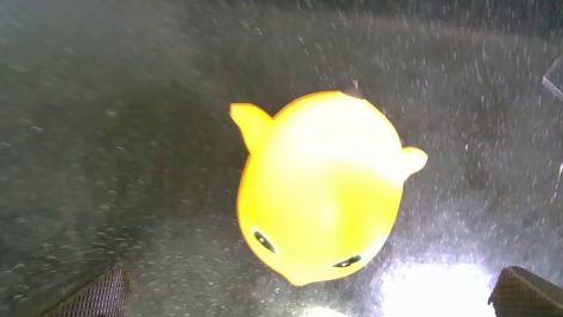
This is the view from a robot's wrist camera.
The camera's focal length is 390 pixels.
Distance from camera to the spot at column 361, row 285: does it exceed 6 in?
Yep.
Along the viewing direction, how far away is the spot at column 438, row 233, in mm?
246 mm.
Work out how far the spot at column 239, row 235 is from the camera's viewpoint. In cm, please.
24.9 cm.
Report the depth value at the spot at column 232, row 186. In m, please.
0.253 m.
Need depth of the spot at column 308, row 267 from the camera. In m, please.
0.125 m.
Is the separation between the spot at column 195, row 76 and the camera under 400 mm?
Yep.
